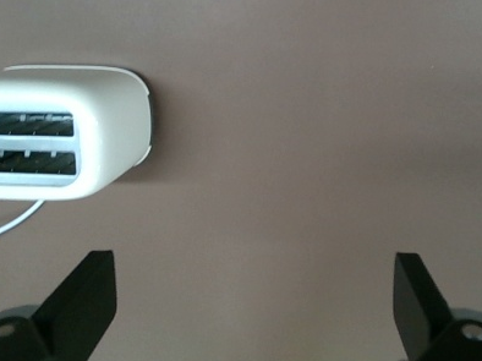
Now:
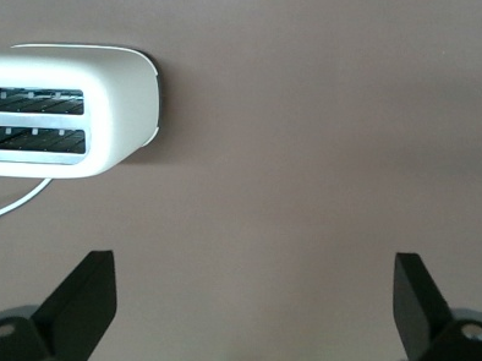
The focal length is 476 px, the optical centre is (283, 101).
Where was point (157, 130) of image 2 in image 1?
[149, 149]
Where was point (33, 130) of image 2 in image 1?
[25, 152]
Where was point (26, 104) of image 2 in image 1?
[18, 126]
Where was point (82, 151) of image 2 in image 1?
[73, 172]
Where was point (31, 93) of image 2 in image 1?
[23, 115]
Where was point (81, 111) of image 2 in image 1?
[71, 133]
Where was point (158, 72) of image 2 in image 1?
[150, 91]
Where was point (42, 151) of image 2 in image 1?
[33, 173]
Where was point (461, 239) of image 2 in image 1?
[455, 252]
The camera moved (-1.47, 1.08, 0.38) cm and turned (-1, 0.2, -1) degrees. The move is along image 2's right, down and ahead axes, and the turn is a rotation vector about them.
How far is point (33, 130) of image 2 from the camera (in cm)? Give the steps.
In image 1: (25, 152)
Lens distortion: small
With the camera's turn undone = (25, 152) rotated by (1, -0.2, 1) degrees = (22, 139)
Disparity in x = 22 - 33 = -11 px
Pixels from centre = 22 - 283 = -261 px
Depth = (focal length × move right - pixels from centre × move ahead) / disparity = (476 × (-1.47) - (-261) × 0.38) / (-11) = (-699.72 - (-99.18)) / (-11) = -600.54 / (-11) = 54.6 cm
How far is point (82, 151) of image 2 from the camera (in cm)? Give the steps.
In image 1: (73, 172)
Lens distortion: small
With the camera's turn undone = (73, 172) rotated by (1, -0.2, 1) degrees = (70, 160)
Disparity in x = 70 - 82 = -12 px
Pixels from centre = 70 - 283 = -213 px
Depth = (focal length × move right - pixels from centre × move ahead) / disparity = (476 × (-1.47) - (-213) × 0.38) / (-12) = (-699.72 - (-80.94)) / (-12) = -618.78 / (-12) = 51.6 cm
